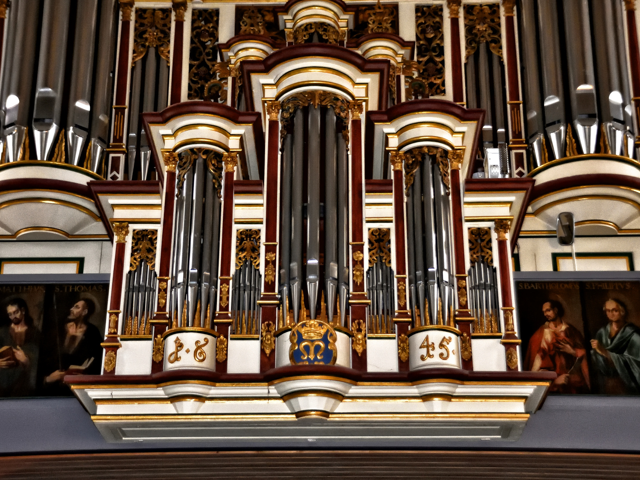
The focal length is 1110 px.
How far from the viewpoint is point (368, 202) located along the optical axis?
11.0 meters

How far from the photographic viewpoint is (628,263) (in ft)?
39.9

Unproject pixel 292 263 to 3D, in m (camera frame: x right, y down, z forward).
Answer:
(-0.25, 0.22, 10.05)

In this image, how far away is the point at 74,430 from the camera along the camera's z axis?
35.8 feet

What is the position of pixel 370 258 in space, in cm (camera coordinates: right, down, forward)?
(48, 17, 1051)

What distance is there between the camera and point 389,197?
11.0 meters

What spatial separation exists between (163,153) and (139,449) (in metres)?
2.91

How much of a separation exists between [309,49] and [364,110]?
823 millimetres

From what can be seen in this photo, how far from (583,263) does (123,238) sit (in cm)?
498

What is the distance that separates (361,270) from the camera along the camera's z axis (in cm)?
1006

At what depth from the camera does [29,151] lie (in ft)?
39.6

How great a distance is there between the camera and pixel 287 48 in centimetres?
1105

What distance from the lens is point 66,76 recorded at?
12.7 meters

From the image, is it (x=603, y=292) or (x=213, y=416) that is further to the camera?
(x=603, y=292)

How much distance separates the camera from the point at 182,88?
43.7ft

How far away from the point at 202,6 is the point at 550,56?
4.38m

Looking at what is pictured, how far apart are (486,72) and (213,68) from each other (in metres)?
3.30

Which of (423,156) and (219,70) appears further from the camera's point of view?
(219,70)

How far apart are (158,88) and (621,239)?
18.7 ft

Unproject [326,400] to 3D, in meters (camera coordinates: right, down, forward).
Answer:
(0.06, 1.39, 9.59)

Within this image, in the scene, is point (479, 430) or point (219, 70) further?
point (219, 70)
